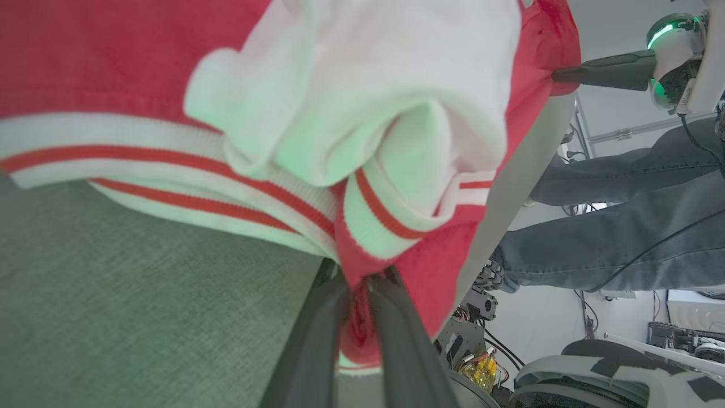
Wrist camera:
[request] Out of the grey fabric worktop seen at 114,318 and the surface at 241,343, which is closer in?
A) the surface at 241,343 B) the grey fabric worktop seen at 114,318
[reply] B
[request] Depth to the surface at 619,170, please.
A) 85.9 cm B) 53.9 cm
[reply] A
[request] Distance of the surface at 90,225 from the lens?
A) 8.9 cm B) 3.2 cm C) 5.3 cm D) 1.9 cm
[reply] A
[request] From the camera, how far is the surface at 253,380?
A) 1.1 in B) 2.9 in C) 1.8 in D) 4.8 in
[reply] D
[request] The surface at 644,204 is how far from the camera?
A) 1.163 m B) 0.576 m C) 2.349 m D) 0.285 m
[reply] B
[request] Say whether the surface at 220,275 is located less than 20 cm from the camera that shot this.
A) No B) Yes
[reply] B
